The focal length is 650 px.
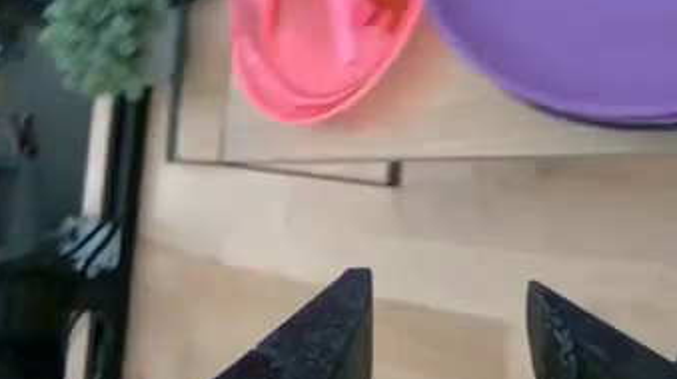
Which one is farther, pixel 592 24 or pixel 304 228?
pixel 304 228

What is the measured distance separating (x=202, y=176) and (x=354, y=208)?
244mm

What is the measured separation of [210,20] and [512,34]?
1.826 feet

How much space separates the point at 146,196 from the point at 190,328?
0.189 meters

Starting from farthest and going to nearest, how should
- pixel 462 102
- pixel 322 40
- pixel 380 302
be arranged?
pixel 380 302 > pixel 322 40 > pixel 462 102

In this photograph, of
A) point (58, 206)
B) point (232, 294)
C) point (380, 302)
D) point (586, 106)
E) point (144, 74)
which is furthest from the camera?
point (58, 206)

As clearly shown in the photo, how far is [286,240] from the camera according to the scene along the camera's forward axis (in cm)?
58.8

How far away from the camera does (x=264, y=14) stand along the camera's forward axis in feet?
1.241

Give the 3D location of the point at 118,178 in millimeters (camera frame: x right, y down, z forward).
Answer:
(-275, -14, 835)

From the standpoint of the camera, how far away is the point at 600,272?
364mm

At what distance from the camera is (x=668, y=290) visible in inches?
13.15

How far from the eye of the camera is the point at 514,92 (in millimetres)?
207

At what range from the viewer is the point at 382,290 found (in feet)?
1.618

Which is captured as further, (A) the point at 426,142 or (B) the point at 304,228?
(B) the point at 304,228

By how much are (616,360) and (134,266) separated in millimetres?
799

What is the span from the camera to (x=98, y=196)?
0.877m

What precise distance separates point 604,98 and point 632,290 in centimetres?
20.1

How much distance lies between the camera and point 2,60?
12.332 feet

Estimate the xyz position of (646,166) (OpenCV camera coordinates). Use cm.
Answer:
(17.0, -1.3, 34.7)

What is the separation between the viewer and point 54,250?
90.1cm

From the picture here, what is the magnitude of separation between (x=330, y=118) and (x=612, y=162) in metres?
0.167

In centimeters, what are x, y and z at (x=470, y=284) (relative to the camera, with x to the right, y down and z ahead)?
(8.9, 6.4, 43.2)
